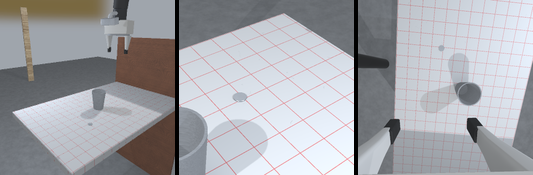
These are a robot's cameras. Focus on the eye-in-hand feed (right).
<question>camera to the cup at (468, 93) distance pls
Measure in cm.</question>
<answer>40.3 centimetres</answer>
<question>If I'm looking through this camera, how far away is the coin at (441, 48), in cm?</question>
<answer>38.3 centimetres</answer>
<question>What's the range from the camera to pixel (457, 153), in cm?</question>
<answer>46.6 centimetres</answer>
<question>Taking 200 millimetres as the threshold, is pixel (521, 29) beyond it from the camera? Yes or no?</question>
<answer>Yes</answer>
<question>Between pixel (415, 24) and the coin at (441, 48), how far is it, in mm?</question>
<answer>122 millimetres</answer>
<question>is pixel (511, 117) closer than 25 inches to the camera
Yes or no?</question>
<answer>Yes</answer>
